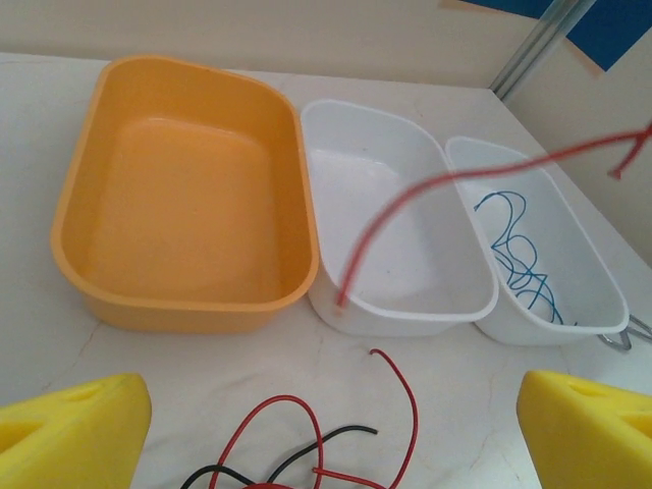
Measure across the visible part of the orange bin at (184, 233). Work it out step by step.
Actual span ~ 16.3 cm
Edge pixels: (69, 175), (315, 232)
Span in pixels = sqrt((315 - 69)**2 + (232 - 175)**2) = 253 px
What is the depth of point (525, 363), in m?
0.39
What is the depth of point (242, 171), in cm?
39.0
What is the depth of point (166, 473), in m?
0.23
